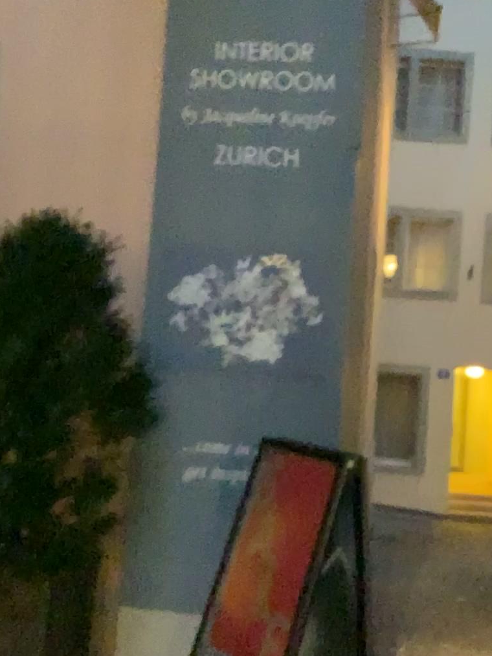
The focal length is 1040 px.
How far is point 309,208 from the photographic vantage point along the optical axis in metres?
4.18

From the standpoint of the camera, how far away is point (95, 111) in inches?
177

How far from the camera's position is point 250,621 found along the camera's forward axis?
3.22 meters

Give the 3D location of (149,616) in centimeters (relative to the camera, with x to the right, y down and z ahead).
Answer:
(-39, 115, 414)

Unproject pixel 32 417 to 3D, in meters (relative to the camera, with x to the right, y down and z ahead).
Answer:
(-0.73, 0.31, 3.59)

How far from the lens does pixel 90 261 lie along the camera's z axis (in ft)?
12.5

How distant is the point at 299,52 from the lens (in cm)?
424

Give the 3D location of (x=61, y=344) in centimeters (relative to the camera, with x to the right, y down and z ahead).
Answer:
(-65, 6, 374)

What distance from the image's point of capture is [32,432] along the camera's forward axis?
357 centimetres

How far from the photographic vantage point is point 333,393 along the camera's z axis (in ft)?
13.5

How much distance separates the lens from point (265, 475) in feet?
11.3

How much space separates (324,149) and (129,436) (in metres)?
1.37

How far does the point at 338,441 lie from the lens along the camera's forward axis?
4060 mm

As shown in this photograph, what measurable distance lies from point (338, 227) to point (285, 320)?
0.43 m
